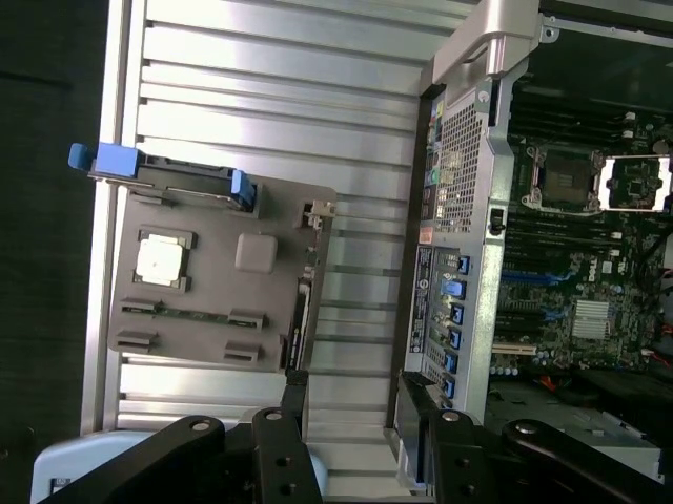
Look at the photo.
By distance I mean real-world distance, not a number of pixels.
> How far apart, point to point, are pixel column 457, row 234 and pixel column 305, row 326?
16.1 centimetres
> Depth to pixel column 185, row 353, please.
44.8 centimetres
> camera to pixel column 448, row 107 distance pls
40.4 centimetres
